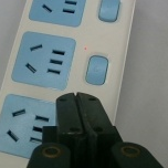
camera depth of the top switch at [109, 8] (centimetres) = 16
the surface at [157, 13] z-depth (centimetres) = 19
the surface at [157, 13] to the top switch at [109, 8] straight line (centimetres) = 5
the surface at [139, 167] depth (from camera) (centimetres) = 7
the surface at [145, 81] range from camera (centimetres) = 18
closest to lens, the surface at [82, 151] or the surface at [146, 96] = surface at [82, 151]
